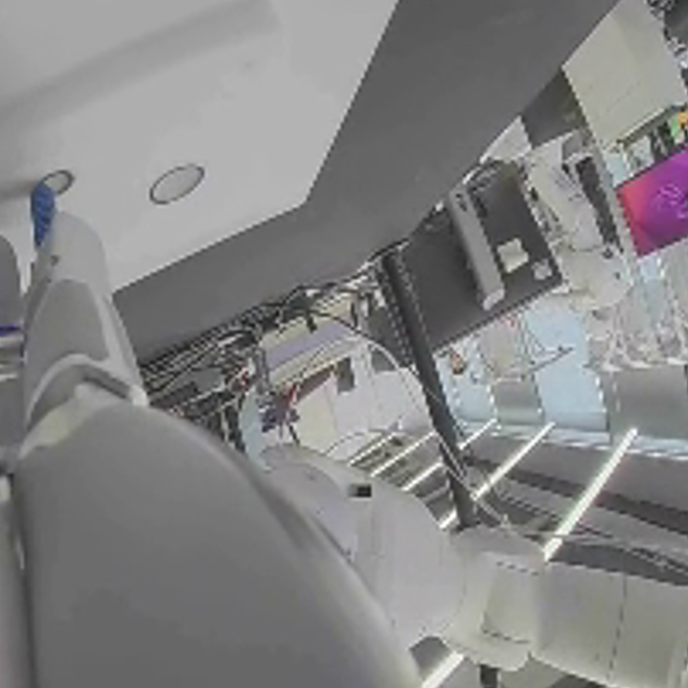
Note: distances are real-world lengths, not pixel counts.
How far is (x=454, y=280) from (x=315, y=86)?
1240mm

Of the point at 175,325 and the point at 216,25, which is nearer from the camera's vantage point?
the point at 216,25

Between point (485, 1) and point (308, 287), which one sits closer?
point (485, 1)

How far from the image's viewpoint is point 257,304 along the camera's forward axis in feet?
1.82

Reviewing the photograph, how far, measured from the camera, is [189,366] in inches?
23.20

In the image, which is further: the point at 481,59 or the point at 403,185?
the point at 403,185

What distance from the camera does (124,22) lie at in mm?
86

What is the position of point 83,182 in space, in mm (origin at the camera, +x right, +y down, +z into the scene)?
(-78, -43, 125)

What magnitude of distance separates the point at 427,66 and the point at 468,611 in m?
0.38

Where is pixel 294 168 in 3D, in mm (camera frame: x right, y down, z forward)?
(-22, -69, 225)

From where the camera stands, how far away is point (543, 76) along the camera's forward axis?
286 mm

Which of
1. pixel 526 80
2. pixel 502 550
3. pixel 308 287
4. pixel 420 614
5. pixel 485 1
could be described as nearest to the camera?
pixel 485 1

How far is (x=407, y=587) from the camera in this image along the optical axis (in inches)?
13.73

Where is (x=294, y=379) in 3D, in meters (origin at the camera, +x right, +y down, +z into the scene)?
(-0.107, 0.062, 1.011)

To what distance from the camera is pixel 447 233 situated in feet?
4.55

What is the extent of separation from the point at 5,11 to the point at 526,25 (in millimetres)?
230

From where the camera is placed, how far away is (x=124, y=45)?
9.2 centimetres

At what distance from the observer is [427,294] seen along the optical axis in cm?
134.9

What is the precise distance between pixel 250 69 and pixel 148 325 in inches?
11.09

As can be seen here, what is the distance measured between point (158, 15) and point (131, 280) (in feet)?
0.55

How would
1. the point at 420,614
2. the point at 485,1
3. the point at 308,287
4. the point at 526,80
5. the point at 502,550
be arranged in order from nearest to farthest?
the point at 485,1
the point at 526,80
the point at 420,614
the point at 502,550
the point at 308,287

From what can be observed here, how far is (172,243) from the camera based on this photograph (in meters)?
0.22

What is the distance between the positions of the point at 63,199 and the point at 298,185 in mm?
143
